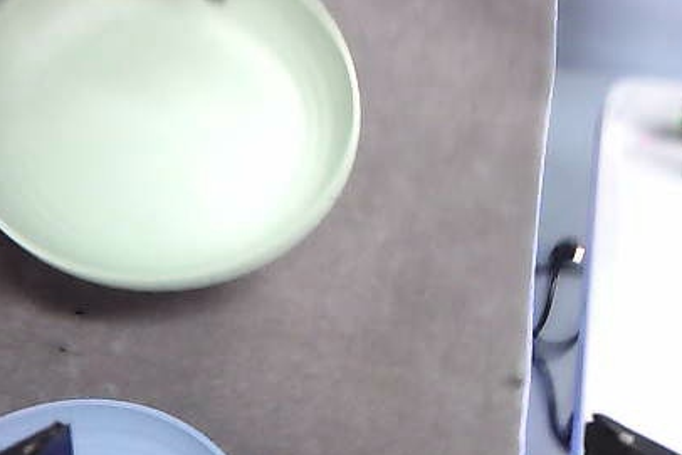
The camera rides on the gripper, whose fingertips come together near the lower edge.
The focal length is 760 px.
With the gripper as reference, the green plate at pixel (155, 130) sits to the left.
